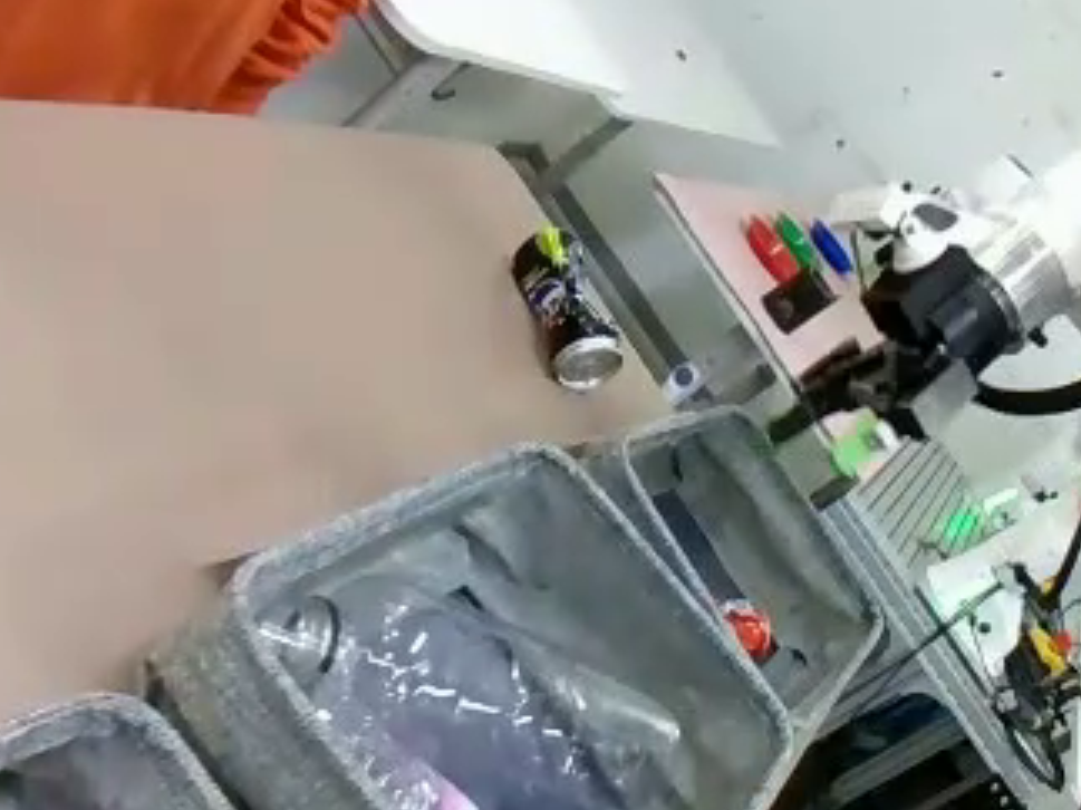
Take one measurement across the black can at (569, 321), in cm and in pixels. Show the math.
Actual size ≈ 13.1 cm
Edge pixels: (530, 243), (600, 384)
Size in pixels = √((600 - 530)² + (384 - 243)²) = 157 px
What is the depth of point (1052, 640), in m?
2.192
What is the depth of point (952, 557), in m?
2.121
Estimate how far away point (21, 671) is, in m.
0.414
